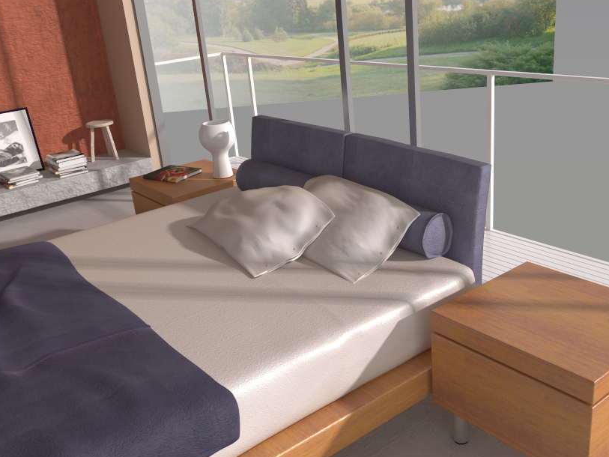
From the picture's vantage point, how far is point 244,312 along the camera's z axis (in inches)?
95.8

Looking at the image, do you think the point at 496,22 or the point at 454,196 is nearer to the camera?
the point at 454,196

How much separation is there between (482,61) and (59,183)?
18.9 meters

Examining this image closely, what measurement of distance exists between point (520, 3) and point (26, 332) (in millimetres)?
21885

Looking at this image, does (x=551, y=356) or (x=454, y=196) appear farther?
(x=454, y=196)

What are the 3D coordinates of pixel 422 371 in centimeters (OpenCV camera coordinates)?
(43, 53, 243)

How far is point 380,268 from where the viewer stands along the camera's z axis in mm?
2664

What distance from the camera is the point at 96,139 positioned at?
20.7 ft

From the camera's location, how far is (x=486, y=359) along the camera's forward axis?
7.10ft

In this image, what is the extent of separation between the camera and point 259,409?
2.07 meters

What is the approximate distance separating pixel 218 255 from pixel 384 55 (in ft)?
66.4

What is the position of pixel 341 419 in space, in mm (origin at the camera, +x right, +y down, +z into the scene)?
(126, 643, 2224)

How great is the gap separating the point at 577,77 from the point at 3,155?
466cm

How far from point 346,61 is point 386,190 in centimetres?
102

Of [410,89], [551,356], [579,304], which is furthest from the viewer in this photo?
[410,89]

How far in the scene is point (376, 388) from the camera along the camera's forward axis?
2357mm

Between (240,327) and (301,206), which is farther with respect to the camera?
(301,206)

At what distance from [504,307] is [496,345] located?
221 millimetres

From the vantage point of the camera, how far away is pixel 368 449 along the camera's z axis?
2518mm

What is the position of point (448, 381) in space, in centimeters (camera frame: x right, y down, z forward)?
(51, 55, 235)

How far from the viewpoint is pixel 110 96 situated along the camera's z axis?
631 cm

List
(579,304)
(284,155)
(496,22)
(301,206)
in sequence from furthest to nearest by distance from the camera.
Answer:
(496,22) → (284,155) → (301,206) → (579,304)

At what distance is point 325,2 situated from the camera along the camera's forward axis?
70.7 feet
